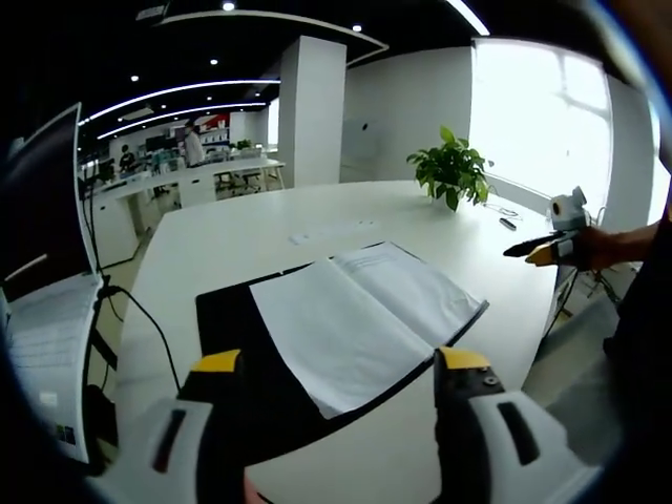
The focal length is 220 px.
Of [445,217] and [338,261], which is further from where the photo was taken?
[445,217]

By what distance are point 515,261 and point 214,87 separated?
6.901 m

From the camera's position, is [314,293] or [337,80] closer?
[314,293]

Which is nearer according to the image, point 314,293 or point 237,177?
point 314,293

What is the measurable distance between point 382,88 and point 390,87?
0.498ft

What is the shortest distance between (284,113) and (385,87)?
5.201 ft

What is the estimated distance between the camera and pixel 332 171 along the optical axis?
3.078 metres

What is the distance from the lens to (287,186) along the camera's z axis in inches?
119.14

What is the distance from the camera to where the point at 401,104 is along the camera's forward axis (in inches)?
99.63

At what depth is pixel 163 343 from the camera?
0.249 metres

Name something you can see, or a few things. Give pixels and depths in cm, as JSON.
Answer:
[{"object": "potted plant", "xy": [450, 168], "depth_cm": 80.9}]

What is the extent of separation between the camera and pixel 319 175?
299.5 centimetres

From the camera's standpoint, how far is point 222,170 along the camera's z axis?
2030mm

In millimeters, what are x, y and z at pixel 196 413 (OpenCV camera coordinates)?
(-46, 53, 46)

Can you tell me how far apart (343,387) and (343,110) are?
419.4cm

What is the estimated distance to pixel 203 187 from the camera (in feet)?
6.230

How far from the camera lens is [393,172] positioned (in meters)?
3.006

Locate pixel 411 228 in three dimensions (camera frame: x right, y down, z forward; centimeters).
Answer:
(23.7, -7.8, 69.9)
